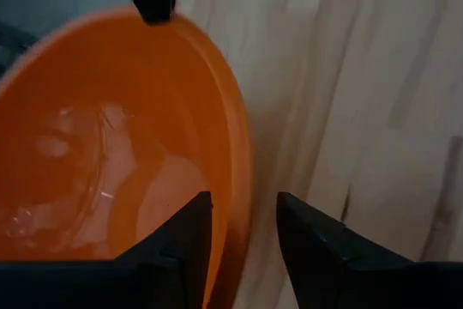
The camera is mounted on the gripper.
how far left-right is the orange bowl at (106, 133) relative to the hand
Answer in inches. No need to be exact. 4 inches to the left.
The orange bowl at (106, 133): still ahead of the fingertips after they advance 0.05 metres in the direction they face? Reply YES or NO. YES.
